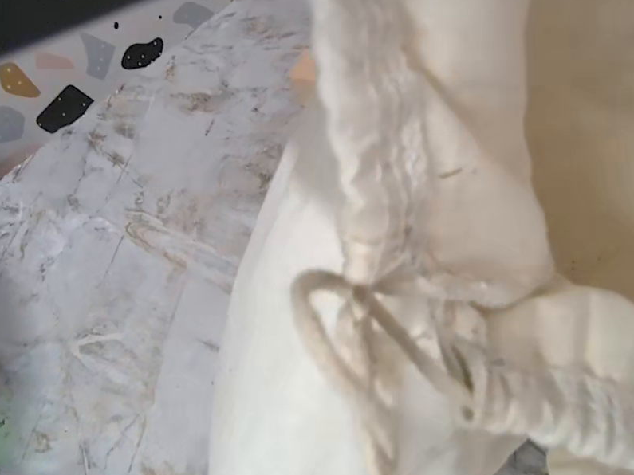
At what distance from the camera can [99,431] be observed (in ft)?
1.17

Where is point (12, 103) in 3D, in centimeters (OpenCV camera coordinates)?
(-30.7, -12.5, 58.0)

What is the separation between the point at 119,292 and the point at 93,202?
0.10 metres

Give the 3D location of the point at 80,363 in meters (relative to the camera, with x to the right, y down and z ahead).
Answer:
(-0.168, 0.086, 0.391)

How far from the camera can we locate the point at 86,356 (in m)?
0.39

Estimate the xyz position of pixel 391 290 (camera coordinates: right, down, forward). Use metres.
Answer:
(0.012, 0.008, 0.080)

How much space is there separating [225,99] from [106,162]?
0.12 meters

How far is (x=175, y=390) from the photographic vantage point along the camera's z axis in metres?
0.35

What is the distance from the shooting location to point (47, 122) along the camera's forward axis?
0.61 m

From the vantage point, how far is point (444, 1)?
0.229ft

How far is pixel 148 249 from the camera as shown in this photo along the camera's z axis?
424mm

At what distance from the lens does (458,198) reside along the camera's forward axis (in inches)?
3.13

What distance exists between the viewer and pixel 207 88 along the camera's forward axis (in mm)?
499

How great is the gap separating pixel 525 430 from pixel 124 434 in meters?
0.32

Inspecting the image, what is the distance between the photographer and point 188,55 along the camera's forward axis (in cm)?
53.3
